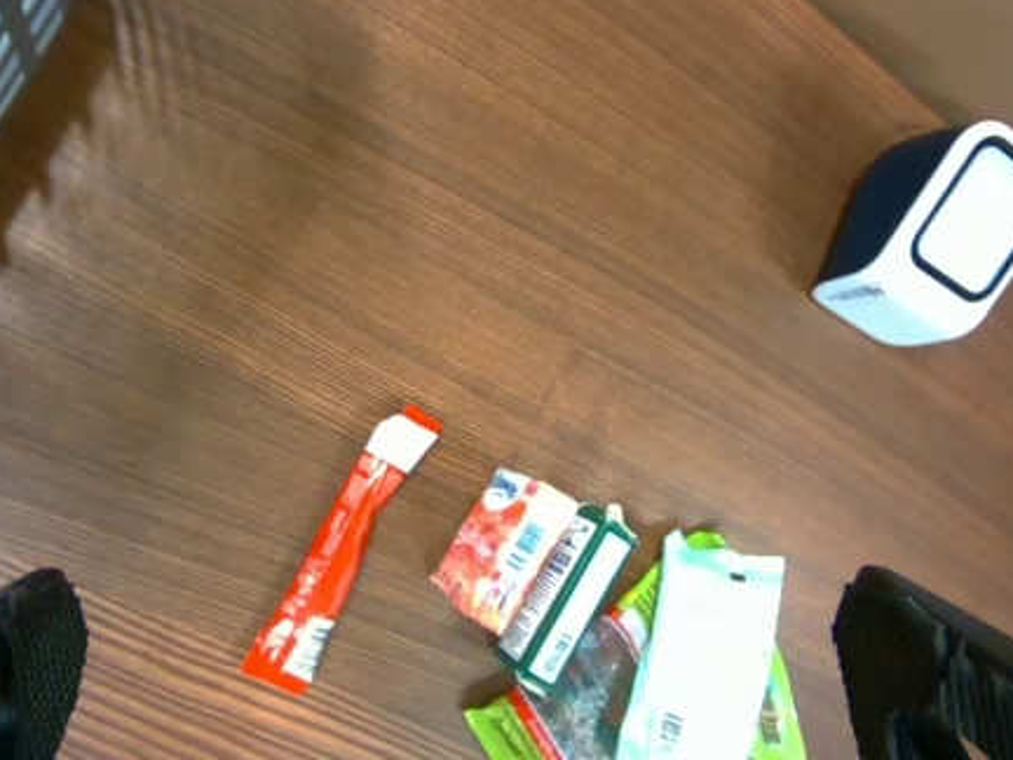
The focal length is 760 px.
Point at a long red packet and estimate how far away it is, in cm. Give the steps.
Location: (282, 662)
Endpoints: (271, 684), (420, 410)
Size in the image = √((420 - 271)² + (684 - 410)²) = 312 px
Real size ≈ 15.4 cm
Depth = focal length · real size / size in the image = 760 · 15.4 / 312 = 37.5 cm
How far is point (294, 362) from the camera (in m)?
0.384
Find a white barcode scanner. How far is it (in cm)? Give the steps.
Location: (955, 205)
Endpoints: (885, 153), (1010, 280)
Size in the image = √((1010 - 885)² + (280 - 153)²) = 178 px
Real size ≈ 10.6 cm
Depth = focal length · real size / size in the image = 760 · 10.6 / 178 = 45.3 cm
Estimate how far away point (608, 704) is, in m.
0.417
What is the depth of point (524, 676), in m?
0.391
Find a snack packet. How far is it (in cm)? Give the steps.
Location: (512, 528)
Endpoints: (462, 614), (541, 481)
Size in the image = √((541 - 462)² + (614 - 481)²) = 155 px
Real size ≈ 7.4 cm
Depth = focal length · real size / size in the image = 760 · 7.4 / 155 = 36.3 cm
